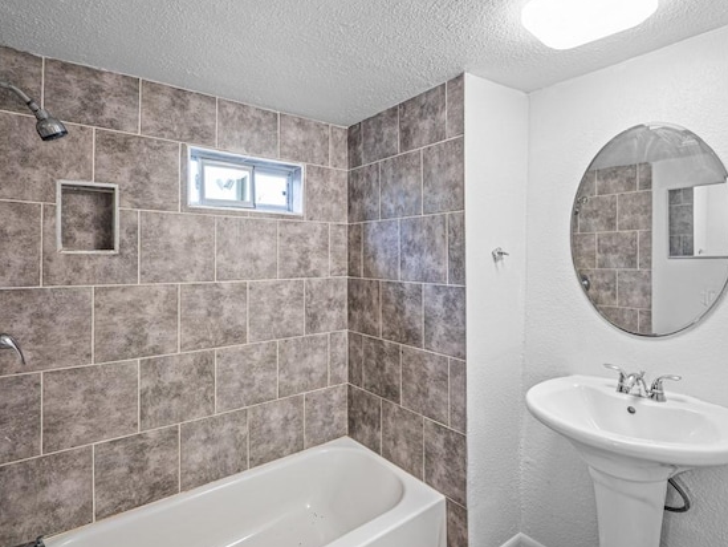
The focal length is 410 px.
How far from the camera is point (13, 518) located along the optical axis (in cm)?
163

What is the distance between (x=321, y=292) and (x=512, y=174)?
125cm

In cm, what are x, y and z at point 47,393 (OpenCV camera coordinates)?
(-129, 49, 169)

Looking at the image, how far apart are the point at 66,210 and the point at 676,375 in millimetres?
2584

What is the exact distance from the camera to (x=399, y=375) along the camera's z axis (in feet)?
7.18

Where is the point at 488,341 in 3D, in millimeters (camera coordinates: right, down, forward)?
(593, 324, 1924)

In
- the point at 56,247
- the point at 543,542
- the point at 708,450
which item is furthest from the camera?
the point at 543,542

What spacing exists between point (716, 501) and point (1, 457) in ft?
8.89

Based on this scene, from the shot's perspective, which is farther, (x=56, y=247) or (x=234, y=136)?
(x=234, y=136)

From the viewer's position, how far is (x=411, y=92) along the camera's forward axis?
2028 millimetres

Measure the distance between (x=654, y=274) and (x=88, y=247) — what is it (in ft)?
7.88

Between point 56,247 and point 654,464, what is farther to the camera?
point 56,247

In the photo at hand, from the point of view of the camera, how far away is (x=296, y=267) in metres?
2.36

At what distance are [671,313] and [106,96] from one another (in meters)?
2.53

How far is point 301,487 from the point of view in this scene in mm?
2304

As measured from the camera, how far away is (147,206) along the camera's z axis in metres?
1.89

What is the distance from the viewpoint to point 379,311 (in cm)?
231

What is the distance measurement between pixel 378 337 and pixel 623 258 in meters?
1.27

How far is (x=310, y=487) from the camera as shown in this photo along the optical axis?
2.34 metres

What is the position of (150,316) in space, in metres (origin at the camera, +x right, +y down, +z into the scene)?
(-0.99, 0.20, 1.90)

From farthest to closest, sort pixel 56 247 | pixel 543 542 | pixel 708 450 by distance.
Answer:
pixel 543 542, pixel 56 247, pixel 708 450

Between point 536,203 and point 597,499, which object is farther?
point 536,203

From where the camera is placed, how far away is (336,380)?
2.53m
